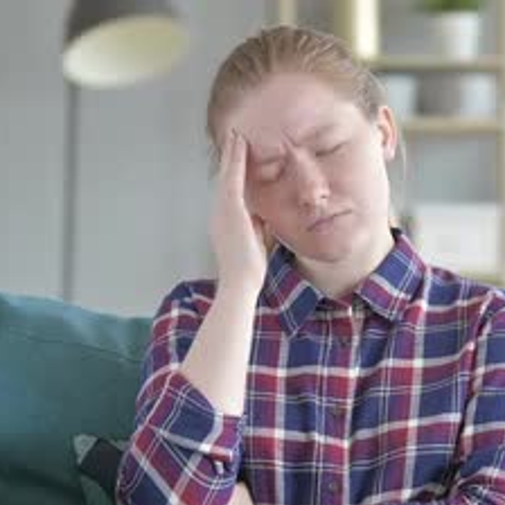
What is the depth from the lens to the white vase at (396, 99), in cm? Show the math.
Edges: (401, 73), (401, 121)
Physical size parallel to the image plane ≈ 12.9 cm
Size in pixels = 121 − 73 = 48 px
Focal length ≈ 1800 px
Distance from the camera = focal length × physical size / size in pixels = 1800 × 12.9 / 48 = 483.8 cm
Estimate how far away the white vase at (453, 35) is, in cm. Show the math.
Edges: (431, 32), (481, 32)
Physical size parallel to the image plane ≈ 13.2 cm
Size in pixels = 481 − 431 = 50 px
Distance from the camera = focal length × physical size / size in pixels = 1800 × 13.2 / 50 = 475.2 cm
